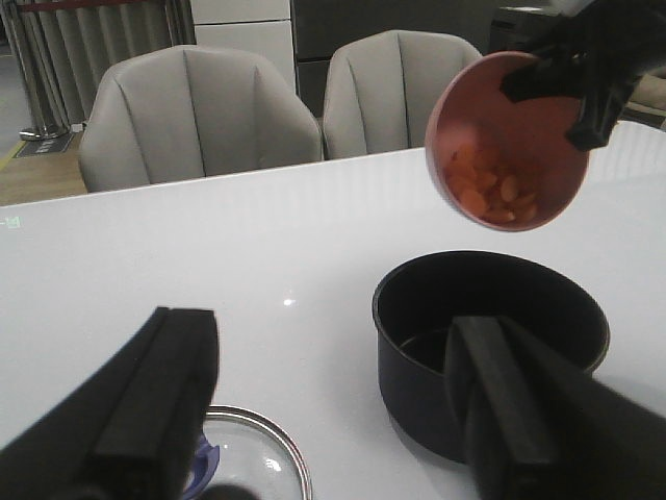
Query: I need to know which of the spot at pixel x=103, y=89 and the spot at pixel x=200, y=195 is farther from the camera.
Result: the spot at pixel x=103, y=89
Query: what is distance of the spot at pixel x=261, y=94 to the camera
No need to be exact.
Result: 111 cm
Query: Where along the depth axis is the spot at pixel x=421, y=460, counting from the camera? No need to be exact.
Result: 38 cm
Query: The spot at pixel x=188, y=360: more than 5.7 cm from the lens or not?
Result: yes
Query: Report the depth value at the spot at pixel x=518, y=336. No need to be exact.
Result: 10 cm
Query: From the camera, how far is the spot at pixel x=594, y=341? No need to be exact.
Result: 36 cm
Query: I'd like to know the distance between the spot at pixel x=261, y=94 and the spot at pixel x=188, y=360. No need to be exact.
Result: 108 cm
